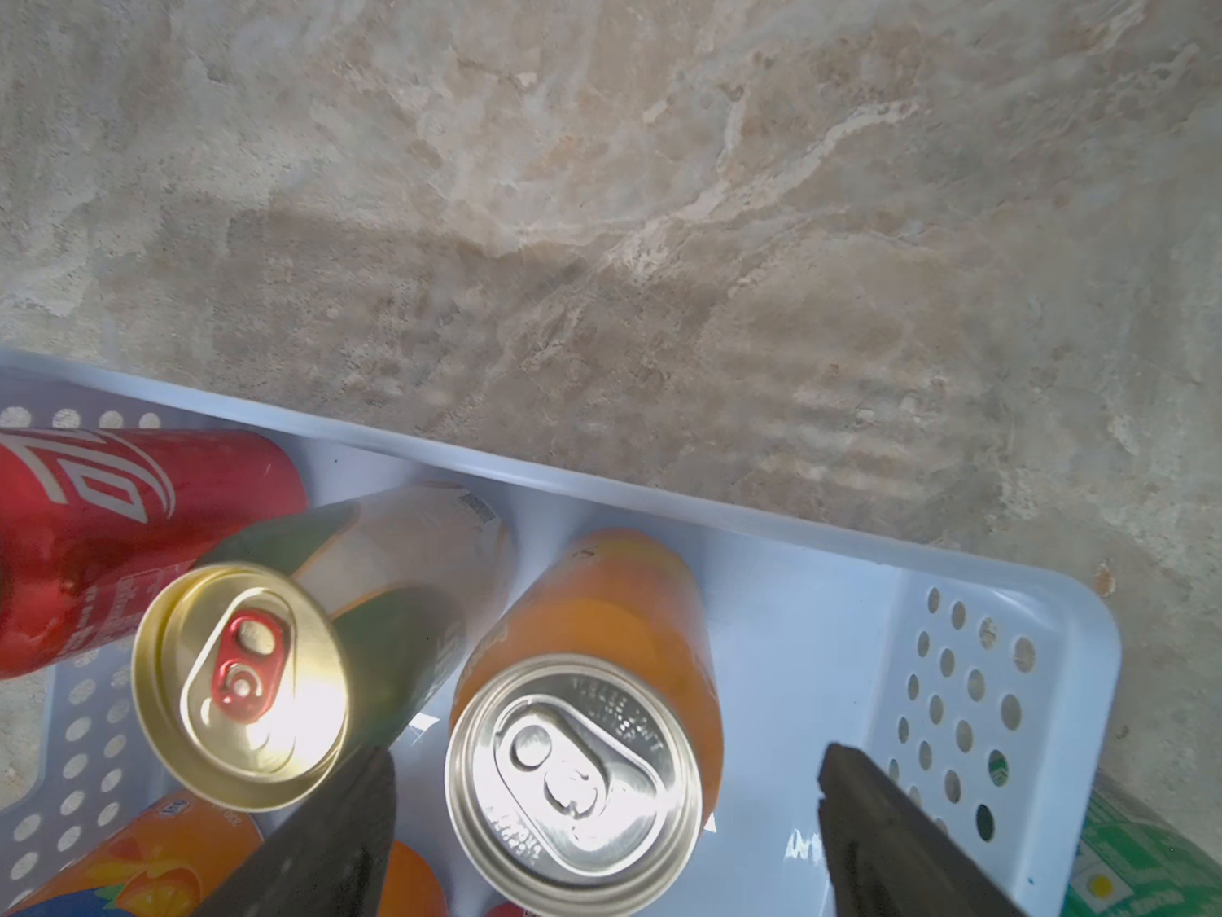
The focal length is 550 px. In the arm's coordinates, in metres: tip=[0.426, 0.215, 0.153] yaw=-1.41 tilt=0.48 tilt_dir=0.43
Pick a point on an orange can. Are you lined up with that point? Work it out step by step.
Orange can: at (583, 762)
Where the gripper would land: (621, 719)
Offset right in the picture: about -0.008 m
Offset up in the picture: about -0.009 m
Picture right, in the arm's axes = (cos(yaw), sin(yaw)) = (cos(-1.41), sin(-1.41)) = (0.160, -0.987)
Picture up, in the arm's axes = (-sin(yaw), cos(yaw)) = (0.987, 0.160)
Move = offset right * picture right + offset up * picture up = -0.008 * (0.160, -0.987) + (-0.009) * (0.987, 0.160) = (-0.010, 0.006) m
Goal = tip + move = (0.426, 0.215) + (-0.010, 0.006) = (0.416, 0.221) m
Distance to move = sqrt((-0.010)^2 + 0.006^2) = 0.012 m
Lined up (within 0.02 m)? 0.012 < 0.02, so yes
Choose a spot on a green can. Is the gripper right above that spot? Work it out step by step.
Green can: at (317, 626)
Where the gripper would land: (621, 719)
Offset right in the picture: about -0.068 m
Offset up in the picture: about 0.016 m
Picture right, in the arm's axes = (cos(yaw), sin(yaw)) = (cos(-1.41), sin(-1.41)) = (0.160, -0.987)
Picture up, in the arm's axes = (-sin(yaw), cos(yaw)) = (0.987, 0.160)
Move = offset right * picture right + offset up * picture up = -0.068 * (0.160, -0.987) + 0.016 * (0.987, 0.160) = (0.005, 0.070) m
Goal = tip + move = (0.426, 0.215) + (0.005, 0.070) = (0.431, 0.285) m
Distance to move = sqrt(0.005^2 + 0.070^2) = 0.070 m
Lined up (within 0.02 m)? 0.070 >= 0.02, so no
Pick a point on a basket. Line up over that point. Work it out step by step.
Basket: at (930, 657)
Where the gripper would land: (621, 719)
Offset right in the picture: about 0.096 m
Offset up in the picture: about -0.012 m (measured in the arm's xy plane; from this camera angle, the point appears above the landing spot)
Picture right, in the arm's axes = (cos(yaw), sin(yaw)) = (cos(-1.41), sin(-1.41)) = (0.160, -0.987)
Picture up, in the arm's axes = (-sin(yaw), cos(yaw)) = (0.987, 0.160)
Move = offset right * picture right + offset up * picture up = 0.096 * (0.160, -0.987) + (-0.012) * (0.987, 0.160) = (0.004, -0.097) m
Goal = tip + move = (0.426, 0.215) + (0.004, -0.097) = (0.430, 0.118) m
Distance to move = sqrt(0.004^2 + (-0.097)^2) = 0.097 m
Lined up before moving (within 0.02 m)? 0.097 >= 0.02, so no
